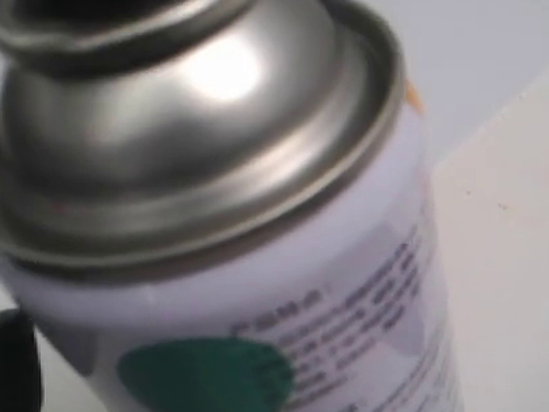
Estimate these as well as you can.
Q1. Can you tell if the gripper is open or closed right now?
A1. I can't tell, because too little of the gripper is in view.

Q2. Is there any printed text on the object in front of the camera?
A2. Yes, but it's blurry

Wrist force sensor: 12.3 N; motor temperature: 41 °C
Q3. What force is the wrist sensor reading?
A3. 12.3 N

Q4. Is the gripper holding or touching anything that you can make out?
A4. Not that I can make out

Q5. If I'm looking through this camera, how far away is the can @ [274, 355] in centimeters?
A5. From the viewpoint of this photo, the can @ [274, 355] is 7.7 centimeters away.

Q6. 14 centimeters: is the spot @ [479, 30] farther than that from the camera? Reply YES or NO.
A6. YES

